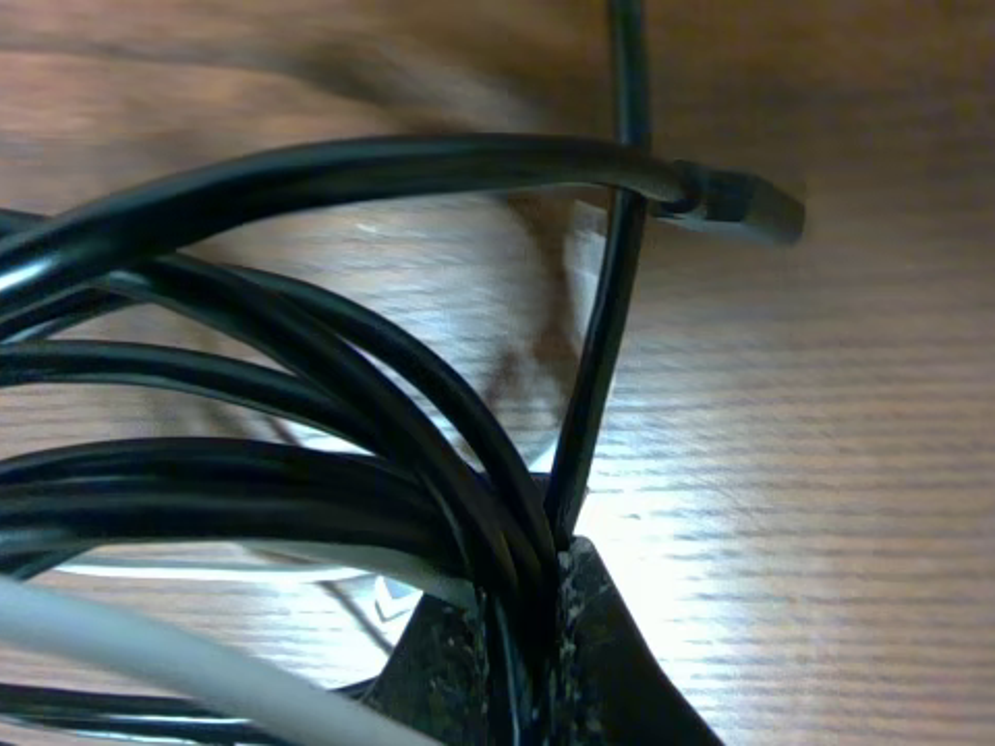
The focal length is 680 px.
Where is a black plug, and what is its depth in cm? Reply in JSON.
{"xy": [736, 208], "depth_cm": 12.3}
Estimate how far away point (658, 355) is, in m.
0.135
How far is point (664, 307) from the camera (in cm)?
13.2
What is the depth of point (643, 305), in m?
0.132
